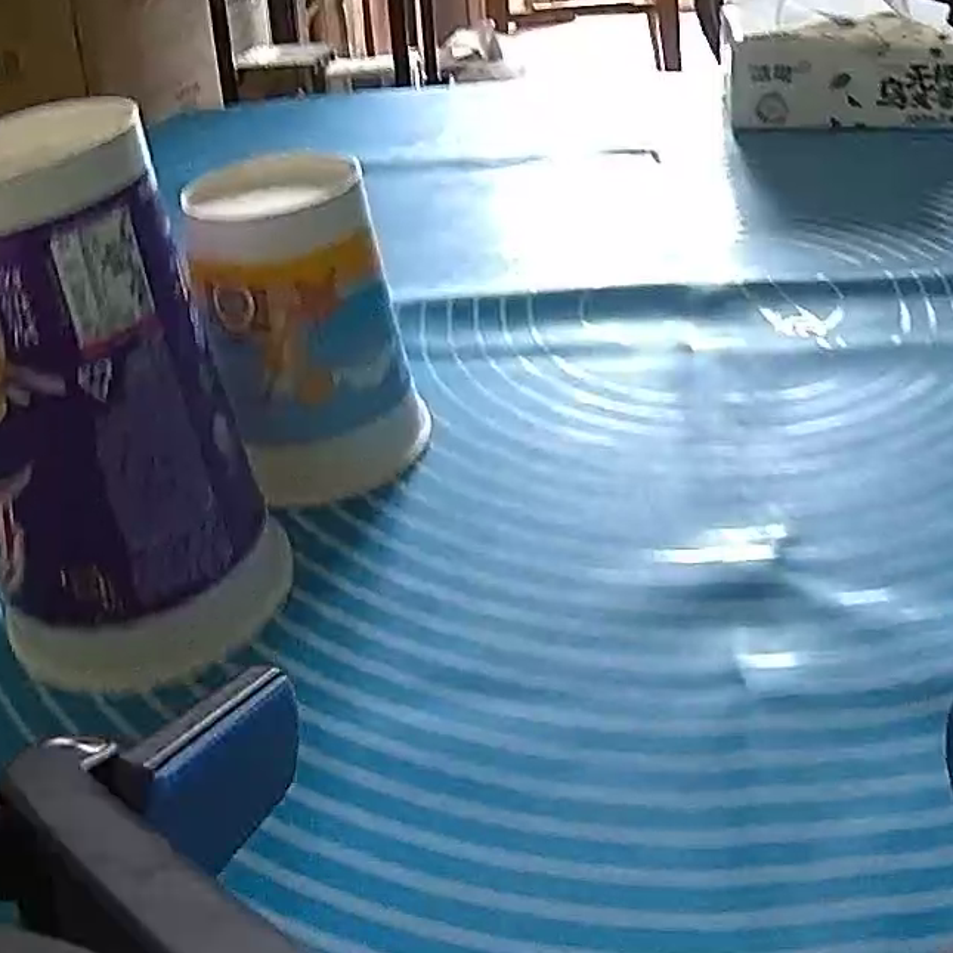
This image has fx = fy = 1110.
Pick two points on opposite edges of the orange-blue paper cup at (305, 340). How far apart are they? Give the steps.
Real size ≈ 9.9 cm
Edges: (255, 158), (349, 497)
Apparent size = √((349 - 255)² + (497 - 158)²) = 352 px
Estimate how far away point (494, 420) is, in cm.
33.4
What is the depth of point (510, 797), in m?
0.211
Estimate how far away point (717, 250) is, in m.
0.439
